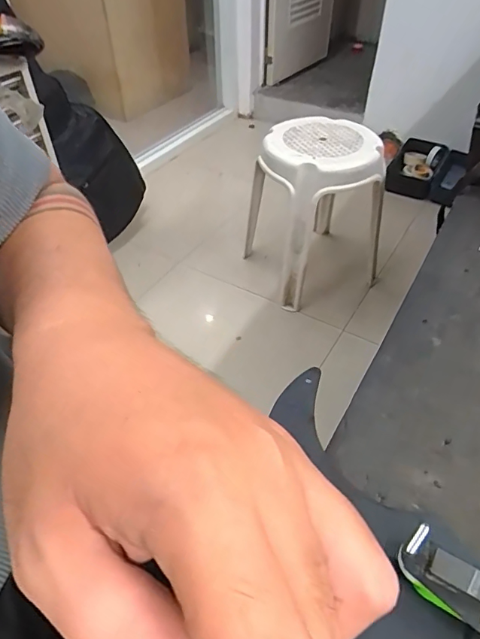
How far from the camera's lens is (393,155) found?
2274mm

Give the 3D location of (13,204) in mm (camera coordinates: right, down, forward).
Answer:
(-144, -74, 292)

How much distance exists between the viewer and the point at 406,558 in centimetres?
19.2

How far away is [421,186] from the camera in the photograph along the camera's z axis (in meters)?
2.024

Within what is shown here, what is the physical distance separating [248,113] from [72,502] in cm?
252.2

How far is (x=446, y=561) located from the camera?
0.612 feet

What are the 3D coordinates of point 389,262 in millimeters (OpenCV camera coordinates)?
(483, -184, 1487)

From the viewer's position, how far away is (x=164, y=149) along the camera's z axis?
233.7 cm

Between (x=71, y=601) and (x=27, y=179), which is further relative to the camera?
(x=27, y=179)

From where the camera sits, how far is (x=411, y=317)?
0.321 m

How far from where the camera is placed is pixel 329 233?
66.92 inches

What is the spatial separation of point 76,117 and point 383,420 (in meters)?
1.403

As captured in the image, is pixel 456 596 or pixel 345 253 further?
pixel 345 253

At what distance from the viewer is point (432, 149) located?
2.141m

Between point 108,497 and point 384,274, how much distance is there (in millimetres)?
1438

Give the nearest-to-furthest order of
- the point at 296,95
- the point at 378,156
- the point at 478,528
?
1. the point at 478,528
2. the point at 378,156
3. the point at 296,95

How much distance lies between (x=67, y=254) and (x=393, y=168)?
2199 mm

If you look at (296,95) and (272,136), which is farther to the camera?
(296,95)

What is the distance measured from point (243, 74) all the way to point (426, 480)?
7.678ft

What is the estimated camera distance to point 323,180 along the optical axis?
1.158 meters

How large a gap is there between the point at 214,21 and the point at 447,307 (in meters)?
2.258

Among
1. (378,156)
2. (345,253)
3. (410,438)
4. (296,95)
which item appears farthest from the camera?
(296,95)

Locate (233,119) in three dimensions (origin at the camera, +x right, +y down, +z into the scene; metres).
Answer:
(-0.033, -1.028, 2.363)
